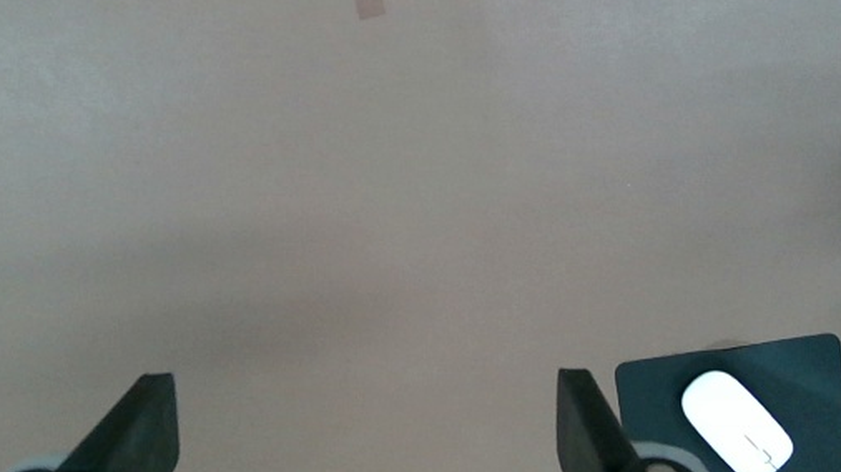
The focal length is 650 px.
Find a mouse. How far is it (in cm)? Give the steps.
Position in the image: (728, 416)
Edges: (693, 379), (777, 469)
Size in the image = √((777 − 693)² + (469 − 379)²) = 123 px
Physical size ≈ 10.6 cm
Distance = focal length × physical size / size in the image = 650 × 10.6 / 123 = 56.0 cm
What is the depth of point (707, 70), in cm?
56.7
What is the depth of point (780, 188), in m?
0.57
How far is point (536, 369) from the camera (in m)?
0.59
